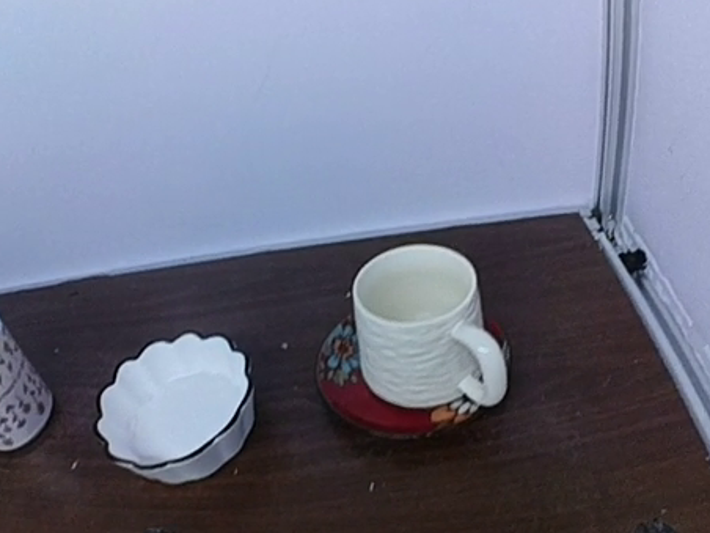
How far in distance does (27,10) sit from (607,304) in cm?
69.3

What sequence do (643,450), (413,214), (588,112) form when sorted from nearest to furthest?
(643,450)
(588,112)
(413,214)

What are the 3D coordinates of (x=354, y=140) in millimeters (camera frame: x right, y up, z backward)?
(-2, 138, -575)

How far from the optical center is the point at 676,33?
1.305 ft

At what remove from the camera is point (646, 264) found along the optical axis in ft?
1.763

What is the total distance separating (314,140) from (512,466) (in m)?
0.393

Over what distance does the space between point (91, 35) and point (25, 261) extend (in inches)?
13.62

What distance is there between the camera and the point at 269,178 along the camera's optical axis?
1.976 ft

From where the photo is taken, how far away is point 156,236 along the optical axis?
648mm

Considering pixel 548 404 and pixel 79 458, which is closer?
pixel 548 404

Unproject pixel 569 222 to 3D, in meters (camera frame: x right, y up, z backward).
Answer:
(0.243, 0.051, -0.572)

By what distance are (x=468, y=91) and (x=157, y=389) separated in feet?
1.406

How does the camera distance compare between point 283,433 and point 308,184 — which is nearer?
point 283,433

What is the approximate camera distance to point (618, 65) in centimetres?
49.3

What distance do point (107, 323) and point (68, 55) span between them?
0.308m

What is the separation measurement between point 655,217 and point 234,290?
46.4 centimetres

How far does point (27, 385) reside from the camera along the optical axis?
0.426 metres

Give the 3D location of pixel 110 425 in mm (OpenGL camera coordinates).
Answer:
(-203, -128, -395)

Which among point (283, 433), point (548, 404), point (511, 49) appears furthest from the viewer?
point (511, 49)

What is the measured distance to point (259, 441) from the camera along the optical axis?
0.403 metres

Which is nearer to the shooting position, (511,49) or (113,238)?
(511,49)

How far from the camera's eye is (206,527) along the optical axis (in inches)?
13.60

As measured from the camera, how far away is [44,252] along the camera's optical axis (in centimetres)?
66.2
